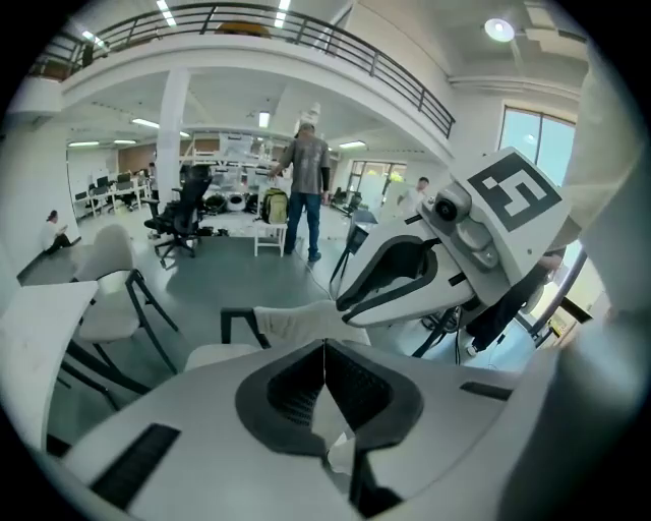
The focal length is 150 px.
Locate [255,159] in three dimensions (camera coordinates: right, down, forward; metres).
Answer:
(-0.960, -1.436, 1.805)

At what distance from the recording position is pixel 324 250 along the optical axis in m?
2.560

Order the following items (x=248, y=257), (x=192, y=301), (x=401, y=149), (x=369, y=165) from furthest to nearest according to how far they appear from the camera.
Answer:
(x=369, y=165) → (x=401, y=149) → (x=248, y=257) → (x=192, y=301)

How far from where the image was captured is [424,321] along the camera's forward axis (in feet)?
5.073

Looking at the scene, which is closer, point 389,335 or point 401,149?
point 389,335

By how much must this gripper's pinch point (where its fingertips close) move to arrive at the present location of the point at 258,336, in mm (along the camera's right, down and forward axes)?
(-272, 244, 445)

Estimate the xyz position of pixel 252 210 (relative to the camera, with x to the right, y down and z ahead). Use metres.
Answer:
(-1.167, -0.846, 2.295)

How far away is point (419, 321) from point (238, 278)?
2.114 meters

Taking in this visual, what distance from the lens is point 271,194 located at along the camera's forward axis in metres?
1.713

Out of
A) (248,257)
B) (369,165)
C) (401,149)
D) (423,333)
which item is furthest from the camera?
(369,165)

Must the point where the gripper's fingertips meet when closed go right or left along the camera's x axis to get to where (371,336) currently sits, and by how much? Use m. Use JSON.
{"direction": "right", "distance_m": 0.425}

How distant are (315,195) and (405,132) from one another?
7.770ft

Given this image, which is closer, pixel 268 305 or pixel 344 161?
pixel 268 305

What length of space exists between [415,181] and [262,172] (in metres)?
4.166

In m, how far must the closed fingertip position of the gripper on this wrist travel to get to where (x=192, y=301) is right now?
1.636

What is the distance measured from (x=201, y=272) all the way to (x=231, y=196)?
51.85 inches

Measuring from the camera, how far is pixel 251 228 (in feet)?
8.724

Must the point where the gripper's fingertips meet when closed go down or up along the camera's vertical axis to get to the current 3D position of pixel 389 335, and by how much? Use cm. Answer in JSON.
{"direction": "down", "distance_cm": 65.3}

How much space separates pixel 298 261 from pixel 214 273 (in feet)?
3.521

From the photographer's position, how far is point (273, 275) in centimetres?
174.9

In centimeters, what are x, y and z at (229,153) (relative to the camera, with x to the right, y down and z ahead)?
(-131.9, -151.1, 166.4)

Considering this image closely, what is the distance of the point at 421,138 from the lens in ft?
7.621

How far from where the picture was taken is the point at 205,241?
77.35 inches

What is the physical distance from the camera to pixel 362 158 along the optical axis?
497.6 centimetres

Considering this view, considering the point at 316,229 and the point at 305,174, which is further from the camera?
the point at 316,229

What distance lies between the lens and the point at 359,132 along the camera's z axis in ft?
10.622

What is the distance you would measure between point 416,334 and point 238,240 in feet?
8.775
